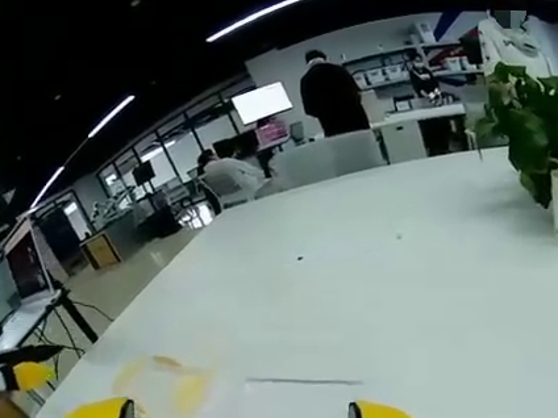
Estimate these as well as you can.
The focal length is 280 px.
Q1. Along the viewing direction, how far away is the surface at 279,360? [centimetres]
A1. About 31.8 centimetres.

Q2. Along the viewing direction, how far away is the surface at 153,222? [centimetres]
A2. About 447.8 centimetres.

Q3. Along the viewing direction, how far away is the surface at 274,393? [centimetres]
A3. About 26.8 centimetres.

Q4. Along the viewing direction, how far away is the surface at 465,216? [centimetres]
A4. About 48.8 centimetres.

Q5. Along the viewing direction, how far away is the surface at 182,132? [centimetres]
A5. About 495.5 centimetres.

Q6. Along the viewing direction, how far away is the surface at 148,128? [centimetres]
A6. About 486.5 centimetres.

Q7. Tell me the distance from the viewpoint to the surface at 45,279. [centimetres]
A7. About 51.3 centimetres.

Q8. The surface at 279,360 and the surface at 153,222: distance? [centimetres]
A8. About 470.0 centimetres.

